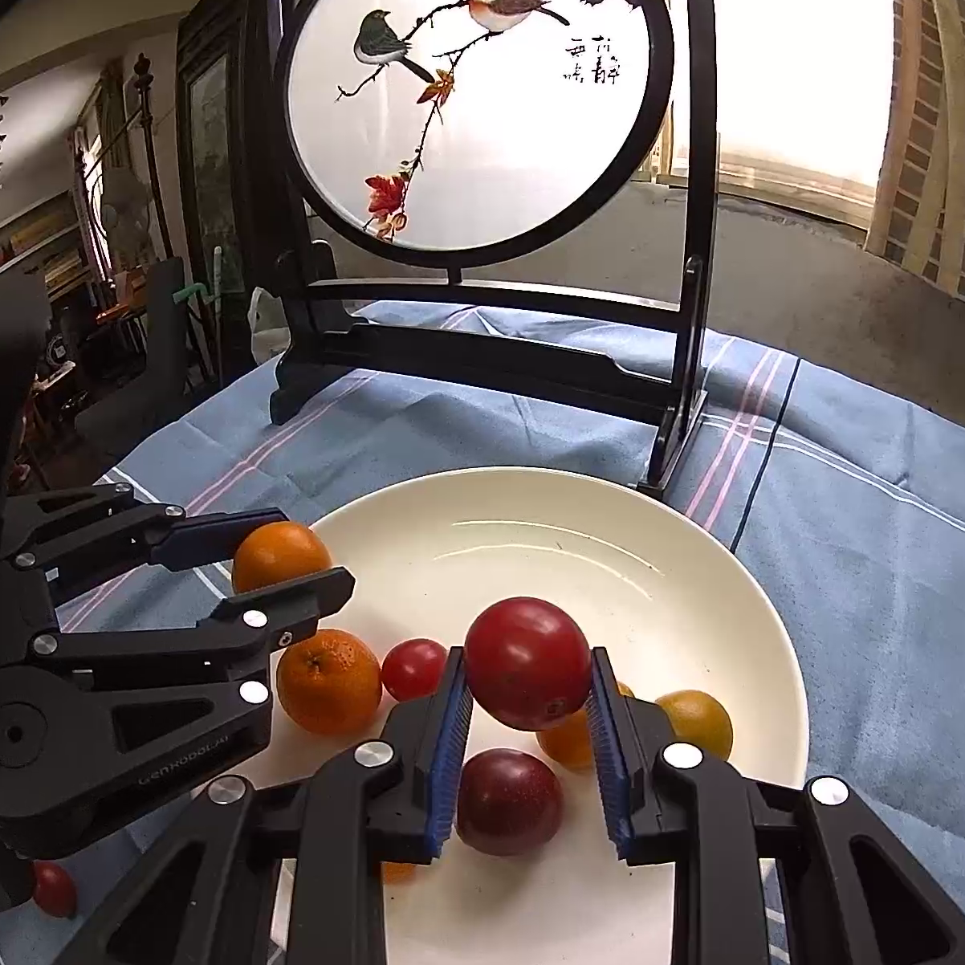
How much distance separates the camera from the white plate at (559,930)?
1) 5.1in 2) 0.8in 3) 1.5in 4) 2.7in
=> 1
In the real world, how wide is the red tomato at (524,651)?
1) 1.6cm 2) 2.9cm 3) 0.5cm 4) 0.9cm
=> 2
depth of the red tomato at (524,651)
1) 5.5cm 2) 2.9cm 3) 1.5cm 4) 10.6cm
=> 4
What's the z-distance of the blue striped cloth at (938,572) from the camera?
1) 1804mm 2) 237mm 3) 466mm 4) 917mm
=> 2
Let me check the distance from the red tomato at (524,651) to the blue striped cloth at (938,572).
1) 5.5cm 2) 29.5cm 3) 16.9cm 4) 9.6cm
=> 2
